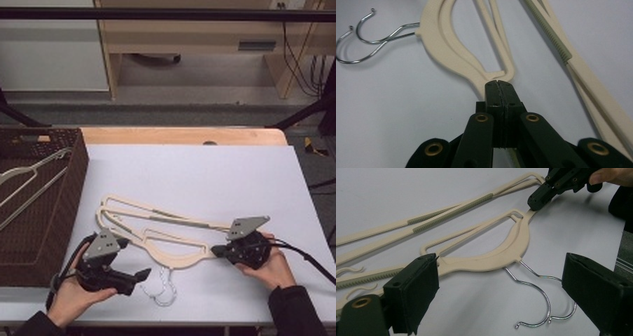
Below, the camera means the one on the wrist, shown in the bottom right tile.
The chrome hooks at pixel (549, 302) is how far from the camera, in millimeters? About 162 mm.
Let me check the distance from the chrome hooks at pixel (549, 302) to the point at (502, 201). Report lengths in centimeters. They're about 18.5 cm apart.
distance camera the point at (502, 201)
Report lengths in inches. Depth: 10.7 in.
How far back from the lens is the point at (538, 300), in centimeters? About 16.4 cm.
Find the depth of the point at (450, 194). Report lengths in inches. Maybe 10.6 in.
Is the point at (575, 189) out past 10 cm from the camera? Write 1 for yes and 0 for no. 1
